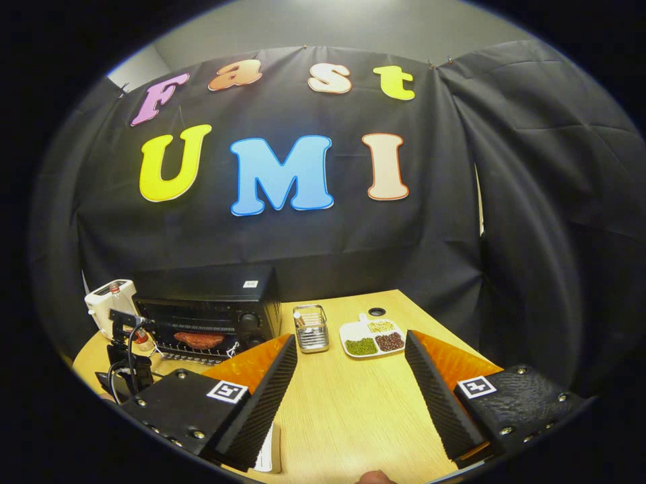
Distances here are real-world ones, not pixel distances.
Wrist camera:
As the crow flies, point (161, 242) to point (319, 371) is 74.5 cm.
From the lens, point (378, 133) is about 67.9 cm away.
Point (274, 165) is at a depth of 66.3 cm.
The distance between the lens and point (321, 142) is 66.5 cm.
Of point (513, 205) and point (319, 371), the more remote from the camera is point (513, 205).
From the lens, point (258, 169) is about 66.0 cm away.
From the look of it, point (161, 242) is 66.5 cm from the camera.
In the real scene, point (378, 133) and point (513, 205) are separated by 58.2 cm, point to point.
